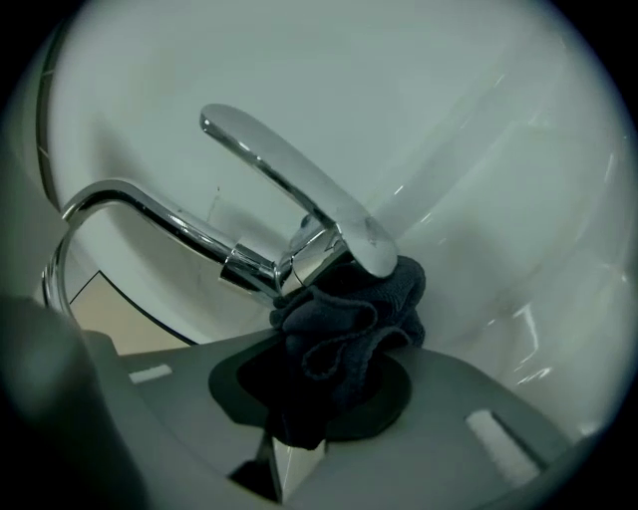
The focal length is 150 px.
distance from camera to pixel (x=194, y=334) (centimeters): 48.3
